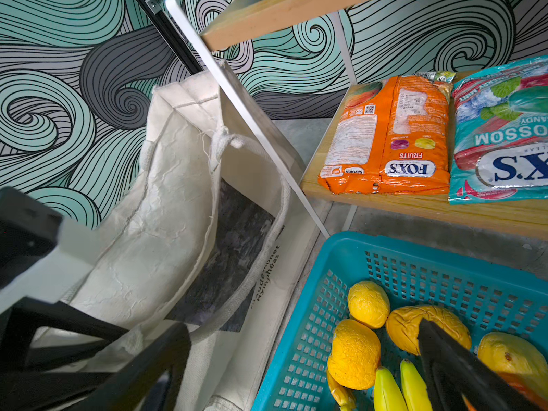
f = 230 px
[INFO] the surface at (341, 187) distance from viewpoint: 0.250 meters
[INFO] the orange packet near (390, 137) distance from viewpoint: 0.228 meters
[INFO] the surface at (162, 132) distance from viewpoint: 0.286 meters
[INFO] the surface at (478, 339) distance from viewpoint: 0.241 meters
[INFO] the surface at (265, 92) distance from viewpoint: 0.716 meters
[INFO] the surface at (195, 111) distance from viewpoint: 0.280 meters
